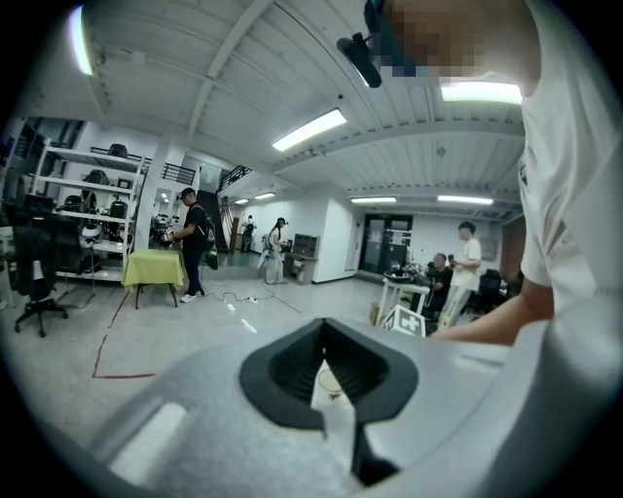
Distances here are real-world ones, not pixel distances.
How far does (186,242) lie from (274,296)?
1785 millimetres

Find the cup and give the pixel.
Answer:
[329,380]

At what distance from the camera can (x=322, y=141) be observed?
7.680 ft

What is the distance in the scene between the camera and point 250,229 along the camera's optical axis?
5408 millimetres

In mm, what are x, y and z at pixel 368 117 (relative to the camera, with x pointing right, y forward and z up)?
(734, 1608, 1847)

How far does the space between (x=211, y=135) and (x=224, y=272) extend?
298.9 cm

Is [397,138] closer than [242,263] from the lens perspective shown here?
Yes

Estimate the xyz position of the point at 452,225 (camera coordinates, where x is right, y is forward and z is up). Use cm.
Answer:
(447.5, 378.8, 71.6)

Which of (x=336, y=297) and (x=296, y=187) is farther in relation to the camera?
(x=296, y=187)

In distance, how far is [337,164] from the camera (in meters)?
3.10

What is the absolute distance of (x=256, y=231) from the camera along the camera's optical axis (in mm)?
5941

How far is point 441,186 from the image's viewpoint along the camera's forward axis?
2.81 m

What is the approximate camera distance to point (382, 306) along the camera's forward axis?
1.97 m

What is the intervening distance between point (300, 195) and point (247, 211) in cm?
308.3

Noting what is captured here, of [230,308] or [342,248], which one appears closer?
[230,308]

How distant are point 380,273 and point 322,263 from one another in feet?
8.04

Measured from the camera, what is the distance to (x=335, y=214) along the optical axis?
4.21m

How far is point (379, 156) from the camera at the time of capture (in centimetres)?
247.2
